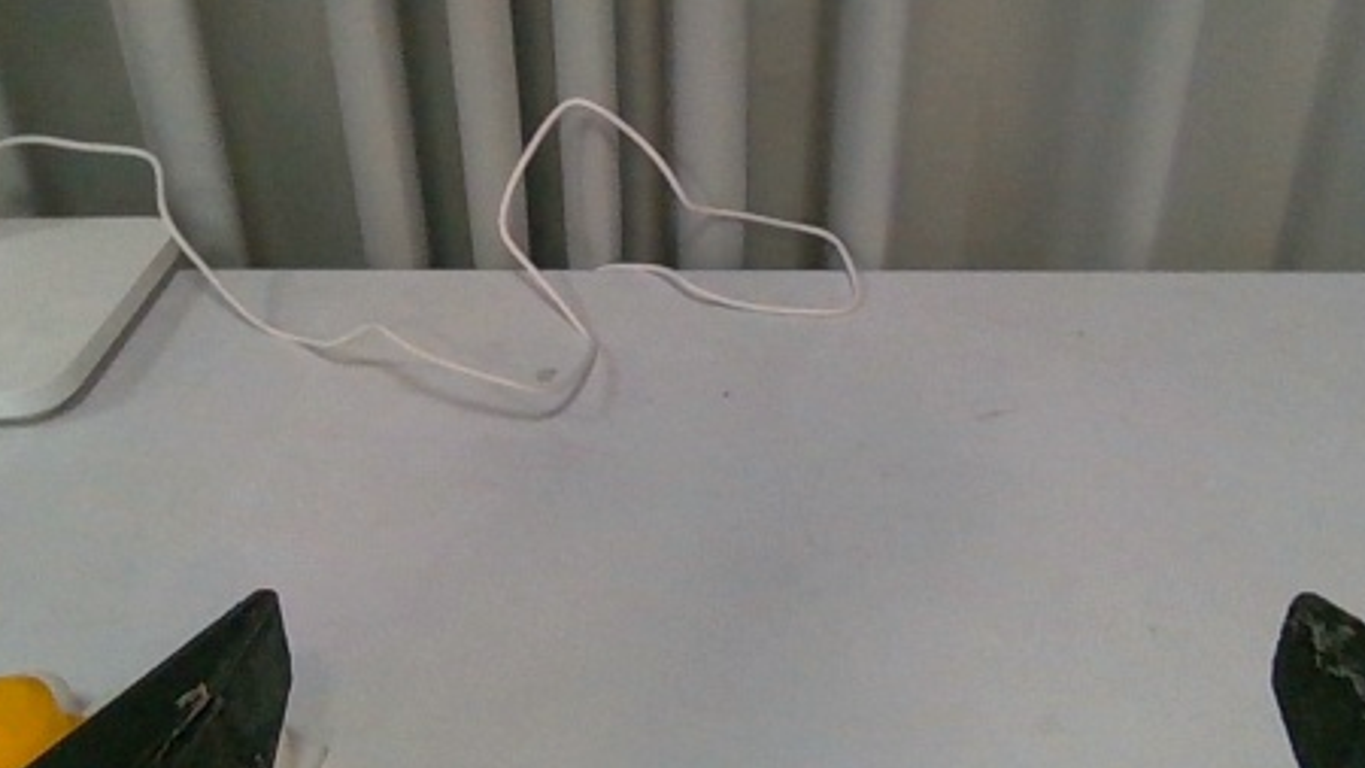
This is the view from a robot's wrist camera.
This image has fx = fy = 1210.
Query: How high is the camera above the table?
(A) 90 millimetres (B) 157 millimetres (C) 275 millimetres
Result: C
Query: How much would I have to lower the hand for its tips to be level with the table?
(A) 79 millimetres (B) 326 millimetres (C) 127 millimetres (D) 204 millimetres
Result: D
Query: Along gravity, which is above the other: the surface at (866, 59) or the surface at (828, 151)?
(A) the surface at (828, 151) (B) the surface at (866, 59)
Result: B
